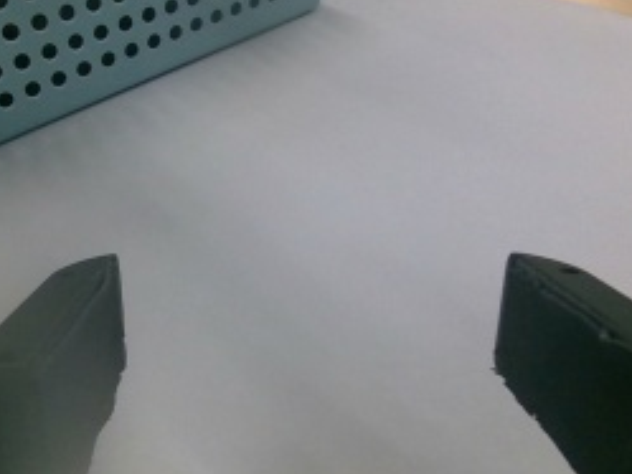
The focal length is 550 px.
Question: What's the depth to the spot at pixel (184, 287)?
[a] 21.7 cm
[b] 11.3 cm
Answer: [a] 21.7 cm

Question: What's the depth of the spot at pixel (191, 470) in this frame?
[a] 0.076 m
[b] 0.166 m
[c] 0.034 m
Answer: [b] 0.166 m

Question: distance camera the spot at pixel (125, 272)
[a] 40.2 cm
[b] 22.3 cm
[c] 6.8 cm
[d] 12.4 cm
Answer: [b] 22.3 cm

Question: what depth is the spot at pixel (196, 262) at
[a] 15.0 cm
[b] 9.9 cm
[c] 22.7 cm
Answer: [c] 22.7 cm

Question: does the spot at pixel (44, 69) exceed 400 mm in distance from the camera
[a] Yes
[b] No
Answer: [b] No

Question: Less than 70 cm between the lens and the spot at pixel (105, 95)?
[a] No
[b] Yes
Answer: [b] Yes

